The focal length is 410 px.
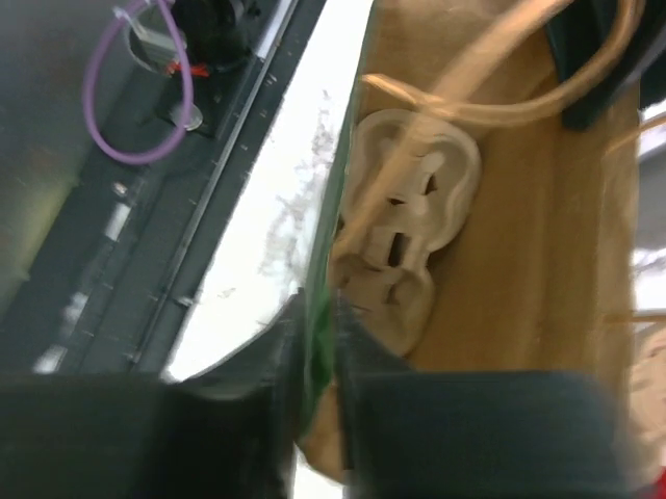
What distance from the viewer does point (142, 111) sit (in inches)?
16.79

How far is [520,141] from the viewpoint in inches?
10.02

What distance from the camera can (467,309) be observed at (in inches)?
11.25

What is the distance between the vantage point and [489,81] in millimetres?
249

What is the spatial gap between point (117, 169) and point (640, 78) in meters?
0.426

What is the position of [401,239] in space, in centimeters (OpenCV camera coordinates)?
(5.4, -1.0, 34.1)

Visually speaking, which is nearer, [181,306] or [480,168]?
[480,168]

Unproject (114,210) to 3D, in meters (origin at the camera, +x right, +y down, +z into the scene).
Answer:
(-0.220, -0.041, 0.404)

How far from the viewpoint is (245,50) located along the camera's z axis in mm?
435

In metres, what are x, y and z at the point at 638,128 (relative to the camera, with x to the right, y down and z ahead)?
(0.121, -0.049, 0.161)

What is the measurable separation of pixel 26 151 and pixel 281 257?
0.913 feet

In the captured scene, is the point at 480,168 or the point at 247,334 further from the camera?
the point at 247,334

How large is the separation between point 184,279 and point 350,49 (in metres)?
0.315

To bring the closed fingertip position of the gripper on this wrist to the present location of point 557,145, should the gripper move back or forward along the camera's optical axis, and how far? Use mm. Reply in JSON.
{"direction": "forward", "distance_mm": 63}

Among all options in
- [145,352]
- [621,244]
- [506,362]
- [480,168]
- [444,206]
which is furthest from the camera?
[145,352]

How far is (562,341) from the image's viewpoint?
0.177 metres

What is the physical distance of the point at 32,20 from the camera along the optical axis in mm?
435

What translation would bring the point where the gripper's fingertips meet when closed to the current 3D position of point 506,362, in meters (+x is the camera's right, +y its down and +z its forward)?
(0.099, 0.040, 0.072)

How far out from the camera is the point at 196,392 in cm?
4.1

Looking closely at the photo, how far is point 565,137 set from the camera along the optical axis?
8.07 inches

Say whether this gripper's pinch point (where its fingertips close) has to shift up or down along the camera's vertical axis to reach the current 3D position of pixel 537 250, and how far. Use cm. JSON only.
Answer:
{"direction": "up", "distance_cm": 2.1}

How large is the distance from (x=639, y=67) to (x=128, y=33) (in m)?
0.478

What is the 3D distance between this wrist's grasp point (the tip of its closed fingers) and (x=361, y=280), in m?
0.232

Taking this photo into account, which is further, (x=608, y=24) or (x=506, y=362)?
(x=506, y=362)

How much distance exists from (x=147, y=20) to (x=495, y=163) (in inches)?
16.13

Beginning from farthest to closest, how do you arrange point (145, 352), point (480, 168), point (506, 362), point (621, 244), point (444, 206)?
point (145, 352), point (444, 206), point (480, 168), point (506, 362), point (621, 244)

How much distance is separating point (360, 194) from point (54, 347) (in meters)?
0.314
